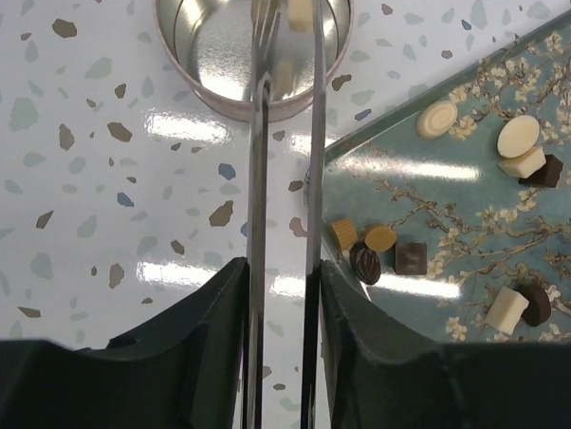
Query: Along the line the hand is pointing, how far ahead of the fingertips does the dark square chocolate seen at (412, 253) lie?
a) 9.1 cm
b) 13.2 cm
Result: a
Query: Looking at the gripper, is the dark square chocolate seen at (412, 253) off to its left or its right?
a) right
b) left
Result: a
